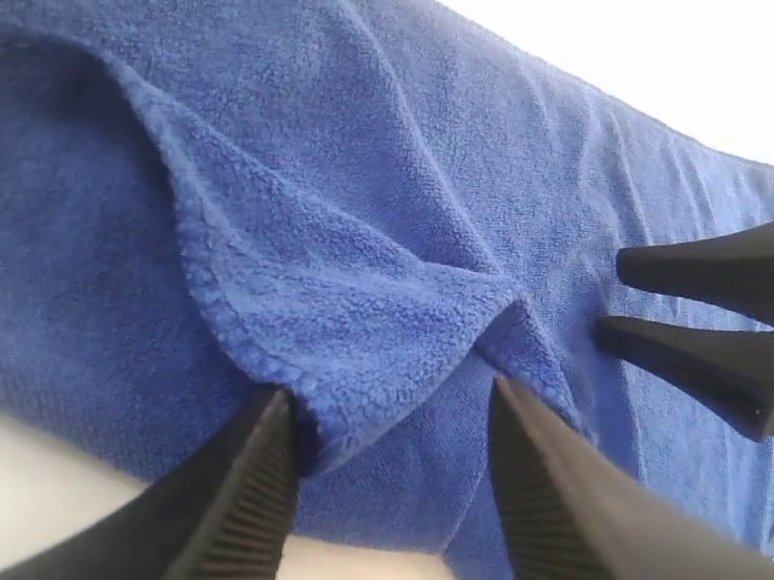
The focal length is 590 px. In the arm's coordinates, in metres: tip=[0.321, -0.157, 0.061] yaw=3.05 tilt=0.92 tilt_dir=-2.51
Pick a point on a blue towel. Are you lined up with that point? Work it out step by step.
Blue towel: pixel (351, 202)
Going straight down, the gripper lands at: (353, 419)
Gap right in the picture: about 0.024 m
Gap up in the picture: about 0.059 m
Picture right, in the arm's axes = (cos(yaw), sin(yaw)) = (cos(3.05), sin(3.05)) = (-0.996, 0.091)
Picture up, in the arm's axes = (-sin(yaw), cos(yaw)) = (-0.091, -0.996)
Move = gap right * picture right + gap up * picture up = 0.024 * (-0.996, 0.091) + 0.059 * (-0.091, -0.996) = (-0.029, -0.057) m
Target = tip + move = (0.321, -0.157) + (-0.029, -0.057) = (0.292, -0.214) m
Length of the move = sqrt((-0.029)^2 + (-0.057)^2) = 0.064 m
Lined up (within 0.02 m)? 0.064 >= 0.02, so no
